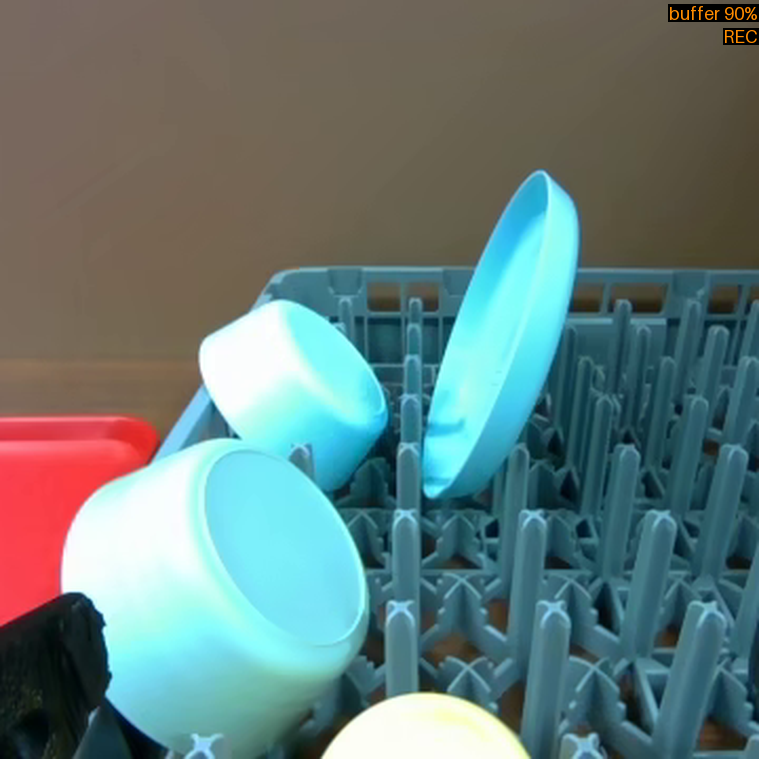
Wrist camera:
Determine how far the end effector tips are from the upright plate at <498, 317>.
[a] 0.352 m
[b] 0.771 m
[a]
